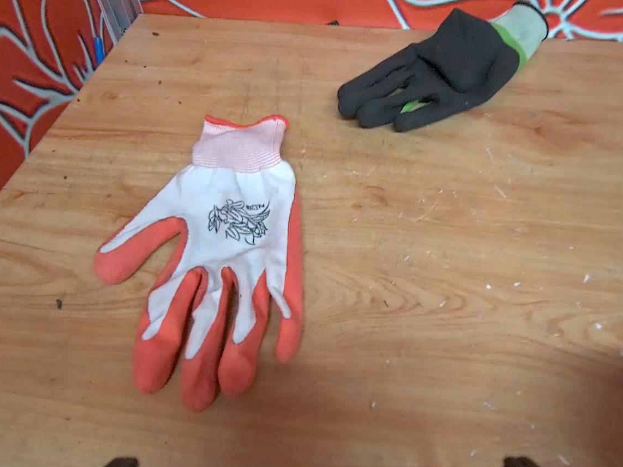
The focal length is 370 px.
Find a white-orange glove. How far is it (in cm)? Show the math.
Location: (227, 203)
Edges: (95, 269), (302, 258)
Size in pixels = sqrt((302 - 95)^2 + (269 - 258)^2) = 207 px
True size: about 12.9 cm
Depth = focal length * true size / size in pixels = 370 * 12.9 / 207 = 23.1 cm
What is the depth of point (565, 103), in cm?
33.6
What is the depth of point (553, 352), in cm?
21.0
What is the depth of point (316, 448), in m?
0.183
